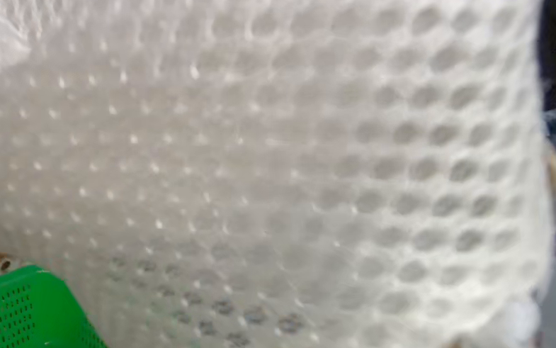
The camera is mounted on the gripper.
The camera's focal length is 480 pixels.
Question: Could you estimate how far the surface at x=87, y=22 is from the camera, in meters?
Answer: 0.076

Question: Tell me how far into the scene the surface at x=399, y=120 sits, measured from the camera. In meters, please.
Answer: 0.077

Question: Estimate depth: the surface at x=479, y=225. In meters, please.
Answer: 0.083

